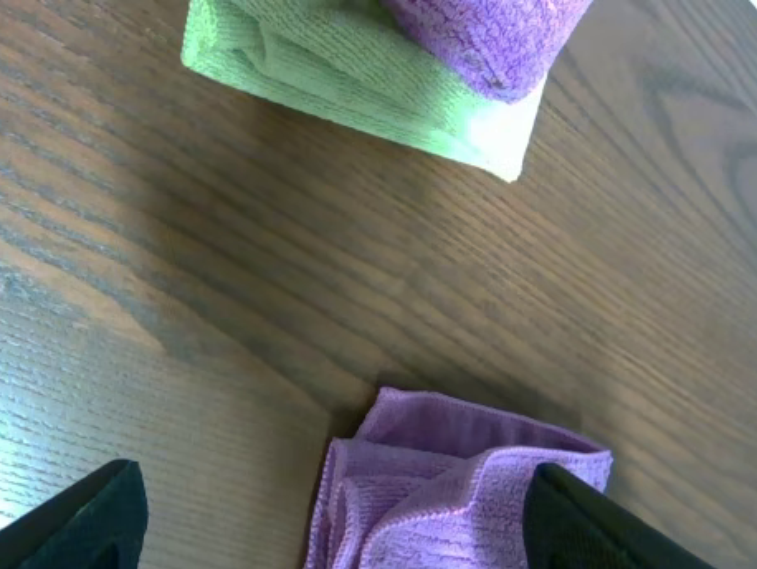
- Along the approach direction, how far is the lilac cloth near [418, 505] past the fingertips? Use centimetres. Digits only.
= 8.0
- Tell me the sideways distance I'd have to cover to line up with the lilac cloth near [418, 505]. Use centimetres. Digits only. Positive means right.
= +3.5
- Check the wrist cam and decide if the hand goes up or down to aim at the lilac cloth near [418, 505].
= down
